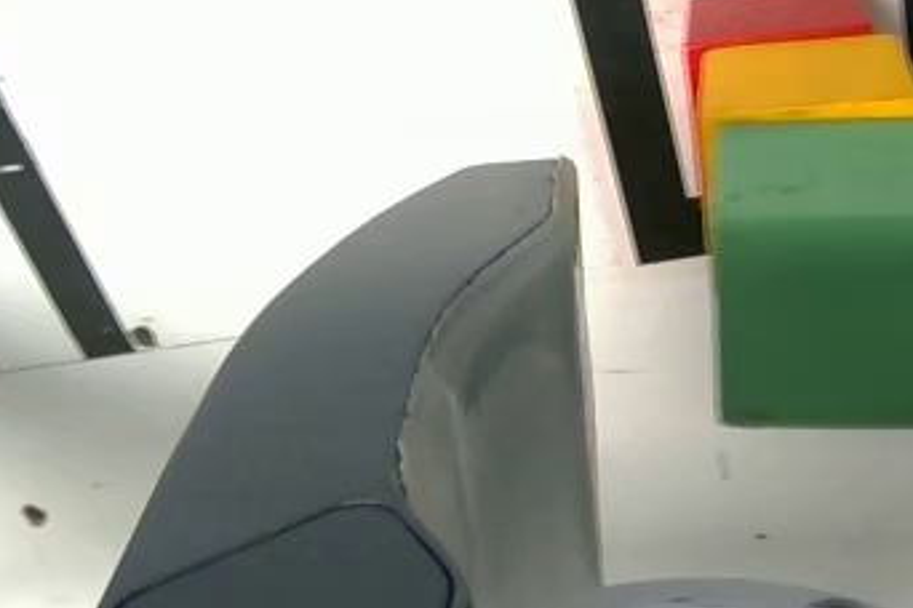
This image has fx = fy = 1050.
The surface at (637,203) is 0.0 inches above the tabletop.
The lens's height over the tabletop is 10.3 inches.
